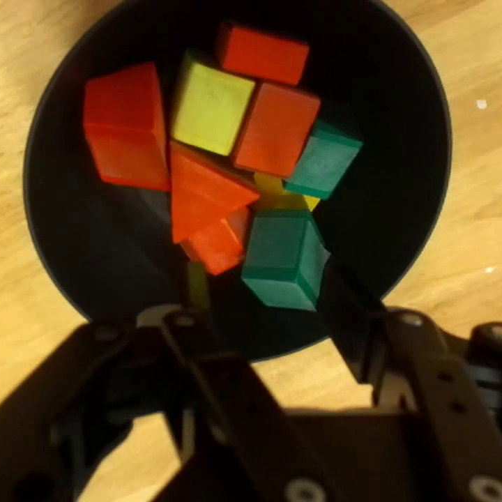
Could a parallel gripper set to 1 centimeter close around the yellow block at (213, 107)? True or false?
false
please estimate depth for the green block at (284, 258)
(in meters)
0.224 meters
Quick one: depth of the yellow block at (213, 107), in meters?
0.207 meters
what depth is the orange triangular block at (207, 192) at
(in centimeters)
22.6 centimeters
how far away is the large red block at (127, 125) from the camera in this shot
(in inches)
8.0 inches
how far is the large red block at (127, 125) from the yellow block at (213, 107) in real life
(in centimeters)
3.6 centimeters
